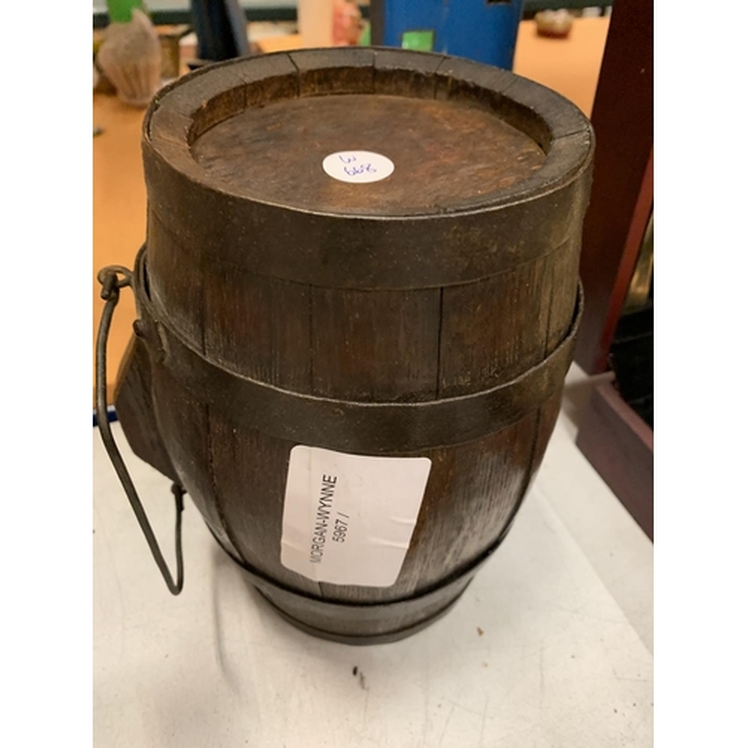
Query: Set the gripper width for the wooden barrel: how wide is it? Use a full sentence.
Result: The wooden barrel is approximately 14.3 centimeters in width.
Query: the beige figurine located at (132, 59) broader than 3 centimeters
Result: Yes
Query: Which one's nearer, the wooden barrel or the metal handle loop? Use a full sentence.
Result: Checking the wooden barrel against the metal handle loop, the one with less depth is the wooden barrel.
Query: Guess how far the beige figurine located at (132, 59) is from the lens. Use a full sentence.
Result: Judging by eye, the beige figurine located at (132, 59) is 76.2 centimeters from the camera.
